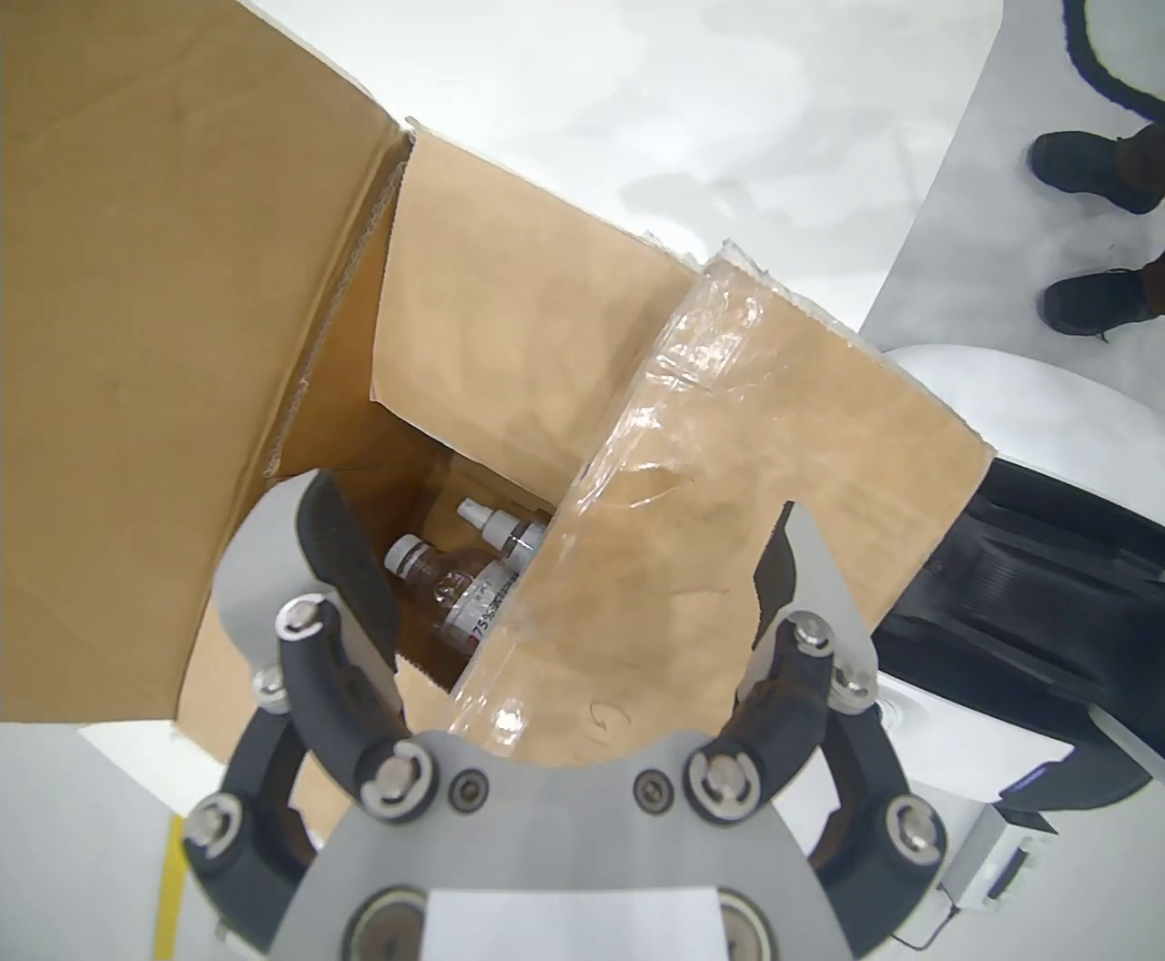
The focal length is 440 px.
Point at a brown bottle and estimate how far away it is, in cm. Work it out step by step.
Location: (459, 591)
Endpoints: (422, 616), (464, 549)
Apparent size = √((464 − 422)² + (616 − 549)²) = 79 px
True size ≈ 5.2 cm
Distance from the camera = focal length × true size / apparent size = 440 × 5.2 / 79 = 29.0 cm
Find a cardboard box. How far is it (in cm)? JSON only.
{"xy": [240, 361], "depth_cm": 16.9}
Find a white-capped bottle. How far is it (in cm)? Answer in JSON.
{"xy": [515, 539], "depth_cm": 28.5}
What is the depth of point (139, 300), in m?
0.137
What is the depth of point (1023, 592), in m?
0.539
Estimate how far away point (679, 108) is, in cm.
28.6
